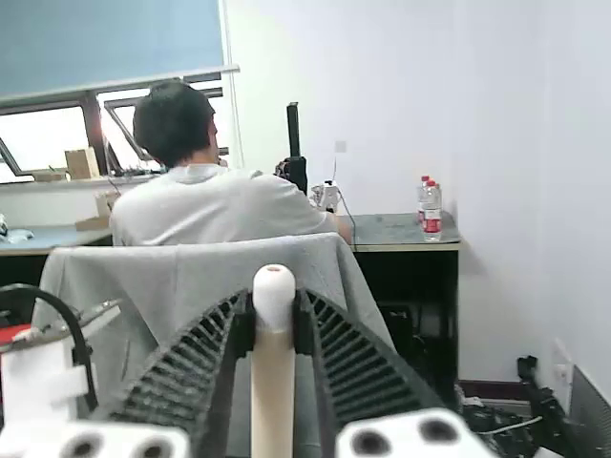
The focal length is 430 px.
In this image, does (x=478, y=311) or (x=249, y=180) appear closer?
(x=249, y=180)

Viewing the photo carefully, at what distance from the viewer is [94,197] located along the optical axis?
2485mm

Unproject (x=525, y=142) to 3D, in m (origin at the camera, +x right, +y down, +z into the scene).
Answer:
(0.783, -0.282, 1.509)

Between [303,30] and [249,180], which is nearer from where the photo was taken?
[249,180]

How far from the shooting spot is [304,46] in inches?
75.74

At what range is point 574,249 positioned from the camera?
1.306 meters

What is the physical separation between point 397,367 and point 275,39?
6.731 feet

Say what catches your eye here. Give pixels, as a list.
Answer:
- white stick (275, 281)

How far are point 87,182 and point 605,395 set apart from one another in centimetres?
251.0

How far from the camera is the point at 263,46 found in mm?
1975

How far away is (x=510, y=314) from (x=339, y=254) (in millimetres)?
1283

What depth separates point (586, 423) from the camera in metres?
1.278

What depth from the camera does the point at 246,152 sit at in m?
2.149

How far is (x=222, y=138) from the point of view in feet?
7.086

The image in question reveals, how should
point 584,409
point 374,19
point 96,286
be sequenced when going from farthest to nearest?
point 374,19, point 584,409, point 96,286

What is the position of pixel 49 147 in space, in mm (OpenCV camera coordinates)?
(-1453, -443, 2517)

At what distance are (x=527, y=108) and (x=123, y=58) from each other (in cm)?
188.9

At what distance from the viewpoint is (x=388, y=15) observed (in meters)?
1.779
